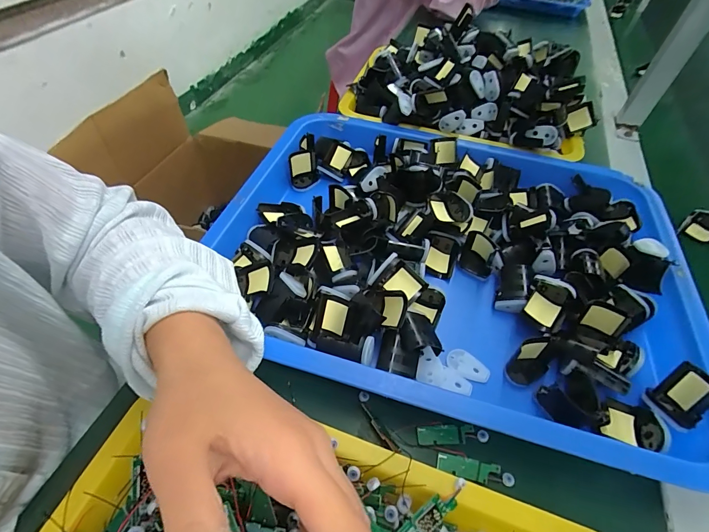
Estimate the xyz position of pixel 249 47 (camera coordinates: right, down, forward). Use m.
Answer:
(-0.686, -1.428, 2.356)

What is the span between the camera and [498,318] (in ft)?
1.116

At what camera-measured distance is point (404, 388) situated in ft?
0.825

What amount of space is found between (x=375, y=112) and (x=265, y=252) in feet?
0.921

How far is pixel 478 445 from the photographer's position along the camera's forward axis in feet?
0.874

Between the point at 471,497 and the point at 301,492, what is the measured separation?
14.5cm

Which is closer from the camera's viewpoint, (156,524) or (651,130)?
(156,524)

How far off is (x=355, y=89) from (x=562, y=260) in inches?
14.54

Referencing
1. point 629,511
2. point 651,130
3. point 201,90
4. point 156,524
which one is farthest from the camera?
point 201,90

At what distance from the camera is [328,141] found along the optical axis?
0.464 m

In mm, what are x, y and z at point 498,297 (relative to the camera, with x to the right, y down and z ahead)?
(135, 30, 337)

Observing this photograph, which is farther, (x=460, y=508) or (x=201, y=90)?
(x=201, y=90)

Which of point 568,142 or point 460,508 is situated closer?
point 460,508

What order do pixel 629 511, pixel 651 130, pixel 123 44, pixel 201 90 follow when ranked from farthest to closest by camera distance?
pixel 201 90 → pixel 123 44 → pixel 651 130 → pixel 629 511

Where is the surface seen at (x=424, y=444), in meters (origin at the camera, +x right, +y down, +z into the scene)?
(0.052, 0.131, 0.266)

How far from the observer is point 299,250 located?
1.142 ft

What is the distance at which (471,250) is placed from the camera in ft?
1.209

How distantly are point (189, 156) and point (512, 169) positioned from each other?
102.0 cm

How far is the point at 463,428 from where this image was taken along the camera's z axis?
27.2cm

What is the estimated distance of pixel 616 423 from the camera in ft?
0.914

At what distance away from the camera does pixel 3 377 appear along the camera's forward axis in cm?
21.0

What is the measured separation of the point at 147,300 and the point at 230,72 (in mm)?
2519

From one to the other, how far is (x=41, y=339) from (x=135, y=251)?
90mm
